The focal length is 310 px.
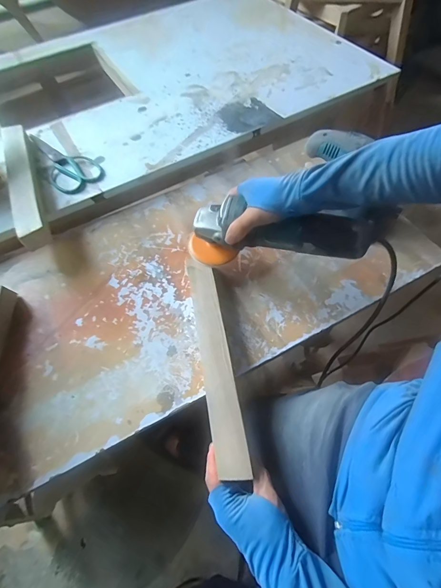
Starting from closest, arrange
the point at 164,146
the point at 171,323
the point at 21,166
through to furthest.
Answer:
the point at 171,323 < the point at 21,166 < the point at 164,146

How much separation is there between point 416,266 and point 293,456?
0.41 metres

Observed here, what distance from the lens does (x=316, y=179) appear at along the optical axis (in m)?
0.40

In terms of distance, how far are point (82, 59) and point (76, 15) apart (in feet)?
4.22

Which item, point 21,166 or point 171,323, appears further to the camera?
point 21,166

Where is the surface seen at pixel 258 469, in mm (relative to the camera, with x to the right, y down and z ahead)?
(51, 231, 414)

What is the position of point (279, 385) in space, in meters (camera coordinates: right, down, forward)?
(0.224, 0.349, 1.192)

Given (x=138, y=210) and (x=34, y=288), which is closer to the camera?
(x=34, y=288)

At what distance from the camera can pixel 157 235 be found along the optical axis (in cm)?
64.5

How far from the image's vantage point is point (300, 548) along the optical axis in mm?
349

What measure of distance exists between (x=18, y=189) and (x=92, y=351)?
0.36 metres

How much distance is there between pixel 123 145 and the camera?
733 mm

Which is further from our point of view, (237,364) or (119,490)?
(119,490)

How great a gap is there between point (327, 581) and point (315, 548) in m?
0.04

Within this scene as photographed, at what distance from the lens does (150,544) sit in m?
1.00

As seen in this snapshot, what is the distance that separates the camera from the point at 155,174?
68.4 centimetres

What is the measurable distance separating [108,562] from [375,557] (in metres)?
1.04

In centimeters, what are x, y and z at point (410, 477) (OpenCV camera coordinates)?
(15.8, 15.2, 25.9)

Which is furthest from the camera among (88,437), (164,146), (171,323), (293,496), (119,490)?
(119,490)

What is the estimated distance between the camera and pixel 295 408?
0.48m

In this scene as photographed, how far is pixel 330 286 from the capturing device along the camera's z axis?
57.2cm

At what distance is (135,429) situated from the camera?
0.46 meters

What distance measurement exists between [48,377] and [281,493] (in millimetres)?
391
